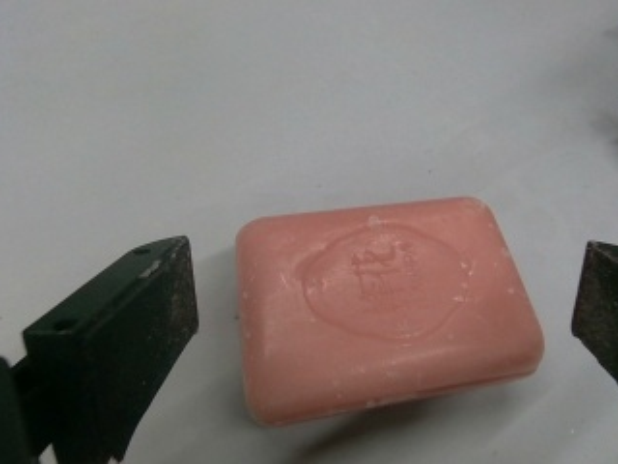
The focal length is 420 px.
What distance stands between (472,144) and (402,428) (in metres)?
0.114

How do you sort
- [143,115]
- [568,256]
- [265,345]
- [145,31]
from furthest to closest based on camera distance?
1. [145,31]
2. [143,115]
3. [568,256]
4. [265,345]

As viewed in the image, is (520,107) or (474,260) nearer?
(474,260)

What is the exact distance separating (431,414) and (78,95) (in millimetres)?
175

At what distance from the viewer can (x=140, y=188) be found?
0.153 metres

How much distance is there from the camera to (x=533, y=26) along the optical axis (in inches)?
8.42

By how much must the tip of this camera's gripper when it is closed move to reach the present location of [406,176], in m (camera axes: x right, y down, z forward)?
(0.019, -0.029, 0.047)

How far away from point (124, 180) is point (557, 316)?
0.156 meters

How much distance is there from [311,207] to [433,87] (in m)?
0.086

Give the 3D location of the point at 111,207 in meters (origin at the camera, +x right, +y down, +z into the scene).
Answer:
(-0.067, -0.008, 0.148)

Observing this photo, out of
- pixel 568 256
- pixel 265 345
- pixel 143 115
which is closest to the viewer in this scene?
pixel 265 345

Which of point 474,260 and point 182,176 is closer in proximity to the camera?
point 474,260

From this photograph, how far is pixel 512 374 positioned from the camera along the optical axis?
0.102 metres

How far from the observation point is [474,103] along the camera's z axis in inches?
7.14

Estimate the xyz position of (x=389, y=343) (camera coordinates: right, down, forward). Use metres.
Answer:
(0.019, 0.027, 0.099)

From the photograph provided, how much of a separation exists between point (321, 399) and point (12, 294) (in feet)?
0.328

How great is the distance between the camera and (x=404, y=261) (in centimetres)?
10.8

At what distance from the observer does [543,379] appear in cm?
12.2

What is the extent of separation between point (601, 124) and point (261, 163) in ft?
0.499

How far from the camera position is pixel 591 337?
8.1 cm

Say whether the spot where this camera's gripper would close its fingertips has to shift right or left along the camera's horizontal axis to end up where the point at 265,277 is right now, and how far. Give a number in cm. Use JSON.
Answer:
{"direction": "left", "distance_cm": 2.9}

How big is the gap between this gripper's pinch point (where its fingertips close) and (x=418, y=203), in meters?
0.022

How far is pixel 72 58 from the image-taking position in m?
0.185

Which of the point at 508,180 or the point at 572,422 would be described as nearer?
the point at 572,422

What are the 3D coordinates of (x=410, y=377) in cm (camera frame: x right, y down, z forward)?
(2.4, 3.5, 9.8)

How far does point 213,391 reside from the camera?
0.392 ft

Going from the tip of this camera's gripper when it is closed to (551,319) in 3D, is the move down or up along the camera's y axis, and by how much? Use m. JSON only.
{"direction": "down", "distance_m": 0.021}
